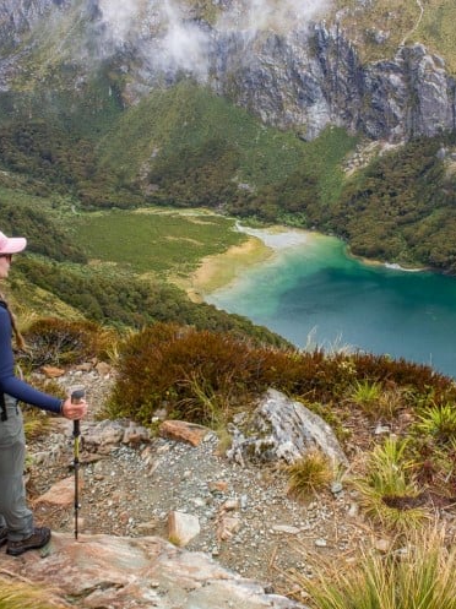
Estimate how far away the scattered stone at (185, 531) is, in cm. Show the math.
Opposite edges: (183, 512), (183, 547)
Physical span ≈ 30.1 cm
Apparent span = 547 − 512 = 35 px
Focal length ≈ 520 px
Depth = focal length × physical span / apparent span = 520 × 30.1 / 35 = 447.2 cm
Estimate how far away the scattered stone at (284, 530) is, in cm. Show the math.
Opposite edges: (271, 529), (300, 530)
Physical span ≈ 25.2 cm
Apparent span = √((300 − 271)² + (530 − 529)²) = 29 px
Depth = focal length × physical span / apparent span = 520 × 25.2 / 29 = 451.9 cm
